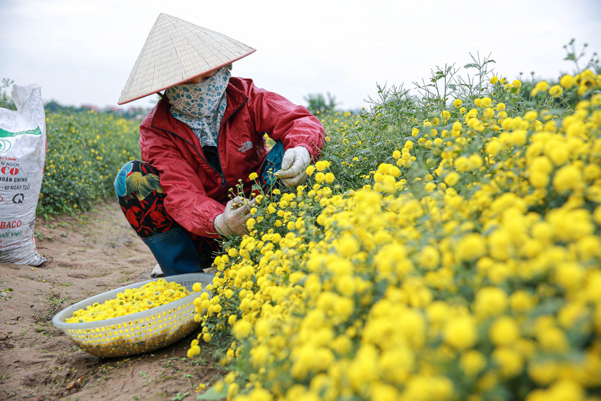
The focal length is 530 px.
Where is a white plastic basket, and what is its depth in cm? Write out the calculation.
Pixel: (135, 323)
Edges: (70, 338), (210, 296)
Apparent size = sqrt((210 - 70)^2 + (338 - 296)^2) = 146 px
Physical size: about 41.2 cm
Distance = focal length * physical size / apparent size = 530 * 41.2 / 146 = 149.6 cm
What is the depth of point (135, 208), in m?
1.777
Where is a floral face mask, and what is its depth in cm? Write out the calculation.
Pixel: (202, 105)
Edges: (200, 145), (222, 67)
Apparent size = sqrt((222 - 200)^2 + (145 - 67)^2) = 81 px
Physical size: about 27.0 cm
Distance = focal length * physical size / apparent size = 530 * 27.0 / 81 = 176.7 cm
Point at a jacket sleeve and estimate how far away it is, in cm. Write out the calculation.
Pixel: (180, 185)
Edges: (142, 127), (212, 237)
Apparent size = sqrt((212 - 142)^2 + (237 - 127)^2) = 130 px
Physical size: about 42.9 cm
Distance = focal length * physical size / apparent size = 530 * 42.9 / 130 = 174.9 cm
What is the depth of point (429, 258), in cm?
89.8
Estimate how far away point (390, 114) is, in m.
1.783
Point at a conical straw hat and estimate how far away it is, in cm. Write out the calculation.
Pixel: (178, 56)
Edges: (121, 91), (245, 44)
Apparent size = sqrt((245 - 121)^2 + (91 - 44)^2) = 133 px
Physical size: about 42.8 cm
Distance = focal length * physical size / apparent size = 530 * 42.8 / 133 = 170.6 cm
